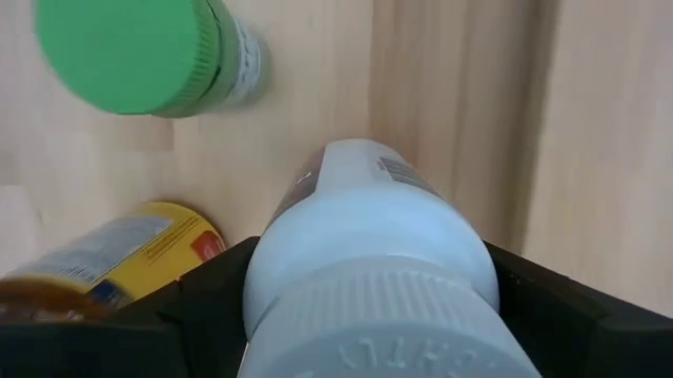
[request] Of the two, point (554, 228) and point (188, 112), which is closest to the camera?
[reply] point (188, 112)
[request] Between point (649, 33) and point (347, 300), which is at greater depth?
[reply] point (649, 33)
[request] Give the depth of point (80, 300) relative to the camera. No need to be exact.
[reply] 0.11 m
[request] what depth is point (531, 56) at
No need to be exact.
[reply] 0.18 m
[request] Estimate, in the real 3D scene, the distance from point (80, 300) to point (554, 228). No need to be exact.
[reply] 0.19 m
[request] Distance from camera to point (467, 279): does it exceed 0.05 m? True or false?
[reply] true
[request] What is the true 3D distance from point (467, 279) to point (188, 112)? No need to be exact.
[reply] 0.10 m
